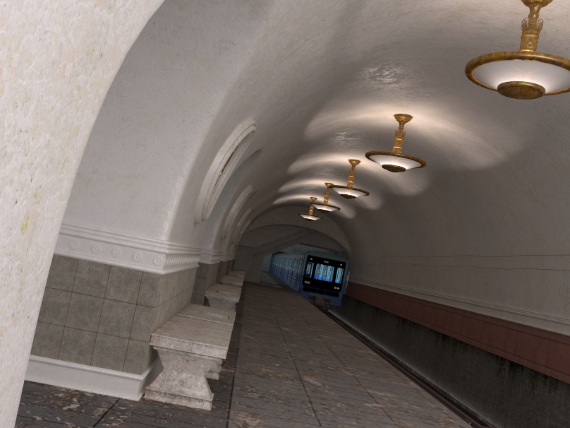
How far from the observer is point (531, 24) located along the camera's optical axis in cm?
559

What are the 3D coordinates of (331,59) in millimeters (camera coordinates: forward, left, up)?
(6668, -496, 1633)

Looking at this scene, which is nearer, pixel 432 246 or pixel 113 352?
pixel 113 352

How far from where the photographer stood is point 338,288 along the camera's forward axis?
30.0m

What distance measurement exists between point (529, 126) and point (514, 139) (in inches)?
25.9

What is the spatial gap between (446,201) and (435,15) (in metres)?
8.23

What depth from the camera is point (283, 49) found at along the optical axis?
5121 millimetres

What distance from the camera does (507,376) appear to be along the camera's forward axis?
11452mm

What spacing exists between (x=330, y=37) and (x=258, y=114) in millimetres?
1262

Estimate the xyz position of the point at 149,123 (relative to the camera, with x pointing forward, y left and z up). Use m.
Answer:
(4.74, 1.03, 0.69)

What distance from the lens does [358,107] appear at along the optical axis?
9.89 m

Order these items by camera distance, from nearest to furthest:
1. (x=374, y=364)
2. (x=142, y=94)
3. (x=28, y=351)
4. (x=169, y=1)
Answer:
(x=28, y=351), (x=169, y=1), (x=142, y=94), (x=374, y=364)

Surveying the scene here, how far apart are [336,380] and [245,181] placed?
4.67 metres

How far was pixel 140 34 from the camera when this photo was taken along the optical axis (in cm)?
433

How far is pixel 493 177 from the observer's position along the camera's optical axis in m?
11.0

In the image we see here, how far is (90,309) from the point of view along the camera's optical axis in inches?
187

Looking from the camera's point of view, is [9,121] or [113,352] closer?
[9,121]

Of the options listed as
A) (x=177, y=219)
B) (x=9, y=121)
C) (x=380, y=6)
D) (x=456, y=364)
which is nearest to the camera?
(x=9, y=121)

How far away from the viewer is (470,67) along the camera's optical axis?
556 centimetres

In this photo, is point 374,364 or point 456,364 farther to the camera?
point 456,364

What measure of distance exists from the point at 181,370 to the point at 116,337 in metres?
0.57

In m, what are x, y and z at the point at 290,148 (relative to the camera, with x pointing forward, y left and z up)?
(11.89, -0.11, 1.24)

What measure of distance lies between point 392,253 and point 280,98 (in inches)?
590
